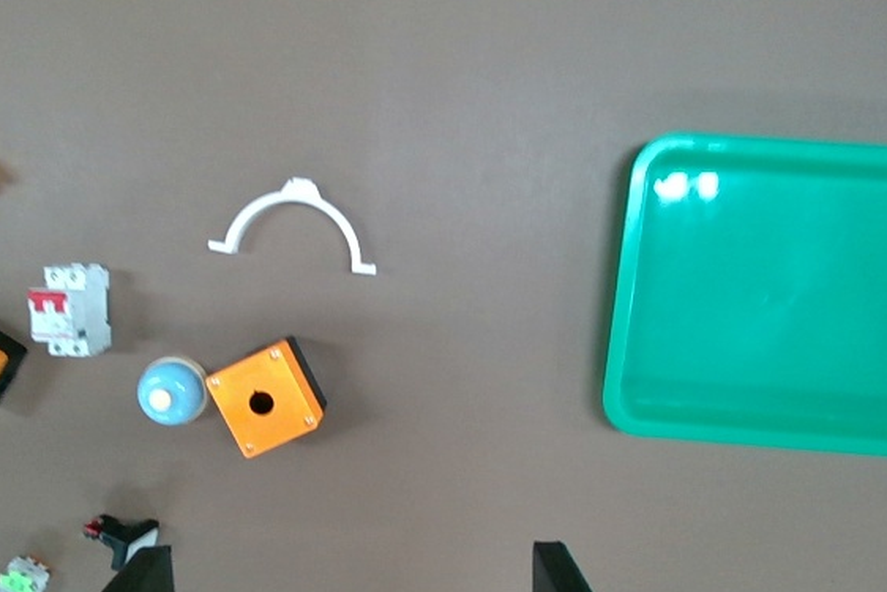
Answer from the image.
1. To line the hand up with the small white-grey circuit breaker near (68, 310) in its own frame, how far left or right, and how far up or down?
left: 26.1 cm, up: 3.7 cm
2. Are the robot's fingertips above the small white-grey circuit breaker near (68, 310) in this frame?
no
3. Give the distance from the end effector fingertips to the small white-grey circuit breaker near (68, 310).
about 44.7 cm
